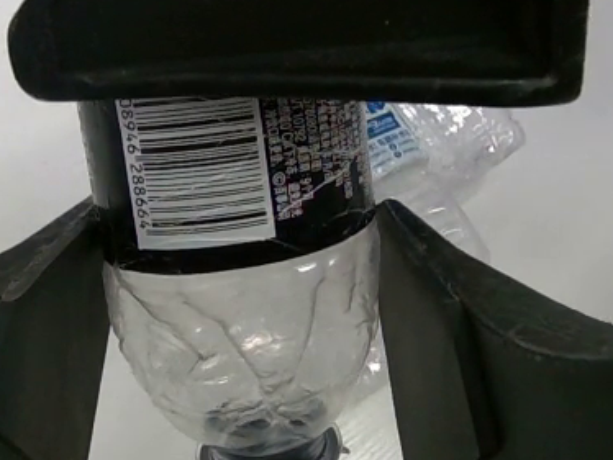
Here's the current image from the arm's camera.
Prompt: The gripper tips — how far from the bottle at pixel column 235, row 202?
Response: 40 mm

